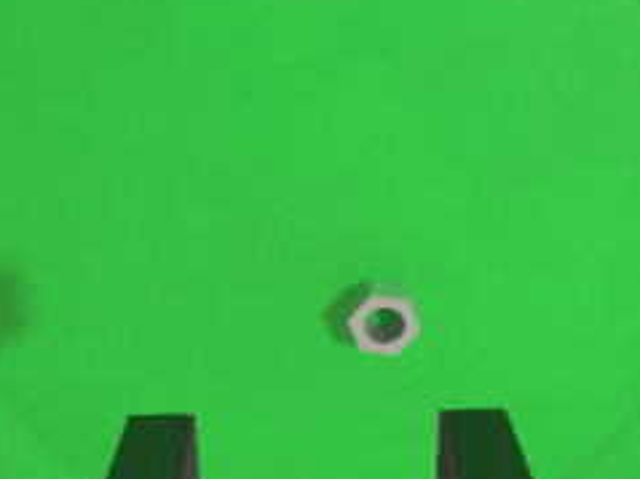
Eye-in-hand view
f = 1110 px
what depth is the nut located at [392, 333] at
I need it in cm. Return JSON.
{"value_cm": 22.6}
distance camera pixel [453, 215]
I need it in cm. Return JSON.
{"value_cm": 21.8}
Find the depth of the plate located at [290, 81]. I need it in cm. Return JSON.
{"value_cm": 20.6}
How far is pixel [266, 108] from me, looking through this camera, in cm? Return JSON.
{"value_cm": 20.9}
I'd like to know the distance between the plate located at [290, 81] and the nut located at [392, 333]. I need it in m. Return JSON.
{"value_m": 0.056}
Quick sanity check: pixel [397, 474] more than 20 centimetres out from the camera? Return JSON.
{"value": true}
